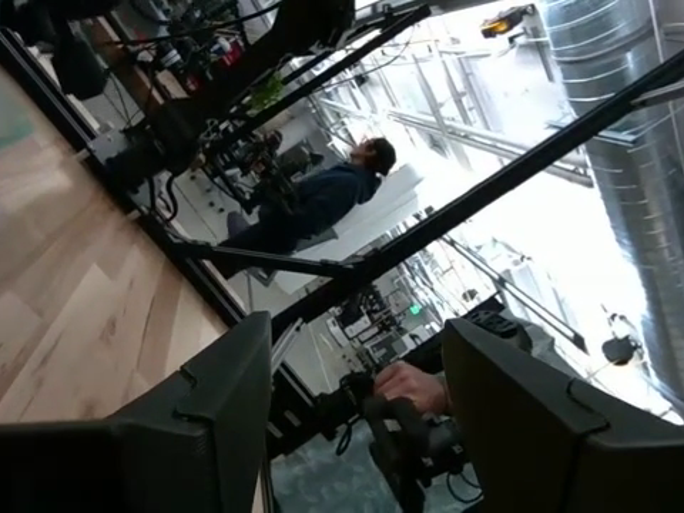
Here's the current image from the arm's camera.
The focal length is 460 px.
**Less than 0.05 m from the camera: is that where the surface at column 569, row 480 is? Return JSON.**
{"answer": false}

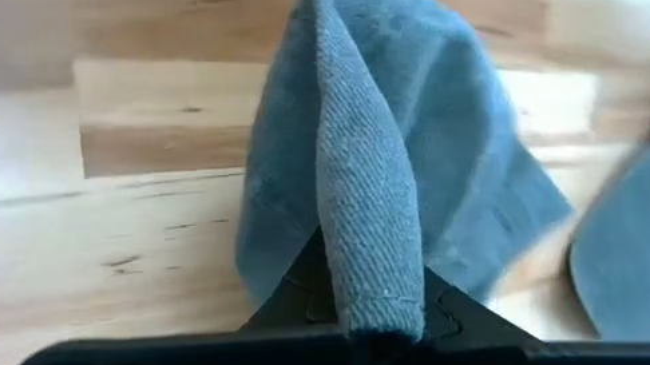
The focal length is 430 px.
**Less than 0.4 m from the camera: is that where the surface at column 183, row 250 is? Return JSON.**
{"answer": true}

